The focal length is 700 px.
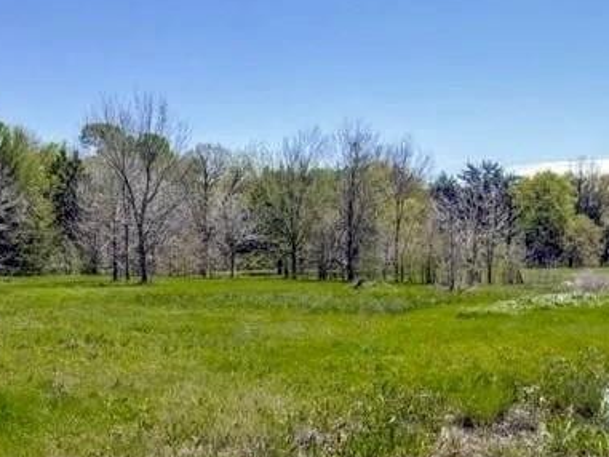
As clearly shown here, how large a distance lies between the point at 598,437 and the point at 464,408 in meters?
1.91

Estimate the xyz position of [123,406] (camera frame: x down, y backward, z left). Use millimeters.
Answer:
(2378, -9105, 2406)

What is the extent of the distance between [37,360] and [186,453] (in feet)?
20.9

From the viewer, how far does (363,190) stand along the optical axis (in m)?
53.6

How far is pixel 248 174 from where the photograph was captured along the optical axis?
65592 mm

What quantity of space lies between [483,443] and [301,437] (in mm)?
2085

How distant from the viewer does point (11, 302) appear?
941 inches

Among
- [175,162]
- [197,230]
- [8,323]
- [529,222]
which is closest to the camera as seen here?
[8,323]

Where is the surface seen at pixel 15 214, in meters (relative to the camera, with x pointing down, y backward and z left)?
(-1.07, -51.76, 21.94)

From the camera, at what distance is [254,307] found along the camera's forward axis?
2515 centimetres

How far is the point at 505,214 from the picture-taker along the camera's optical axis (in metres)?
61.4

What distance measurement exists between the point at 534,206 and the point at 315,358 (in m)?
68.4

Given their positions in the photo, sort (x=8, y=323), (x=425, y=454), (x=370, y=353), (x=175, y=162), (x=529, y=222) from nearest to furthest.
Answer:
(x=425, y=454) → (x=370, y=353) → (x=8, y=323) → (x=175, y=162) → (x=529, y=222)

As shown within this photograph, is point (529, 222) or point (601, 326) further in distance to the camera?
point (529, 222)

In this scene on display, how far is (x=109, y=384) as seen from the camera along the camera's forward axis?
1051 cm

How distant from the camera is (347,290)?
112 feet

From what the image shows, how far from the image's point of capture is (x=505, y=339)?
52.9 feet

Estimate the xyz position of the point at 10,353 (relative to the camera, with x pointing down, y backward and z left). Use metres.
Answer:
(2.37, -12.79, 5.57)

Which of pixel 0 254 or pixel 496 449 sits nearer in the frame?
pixel 496 449

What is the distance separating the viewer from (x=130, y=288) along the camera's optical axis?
33443 mm

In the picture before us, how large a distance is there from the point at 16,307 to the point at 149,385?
44.6ft

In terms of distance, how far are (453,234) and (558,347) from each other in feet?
125
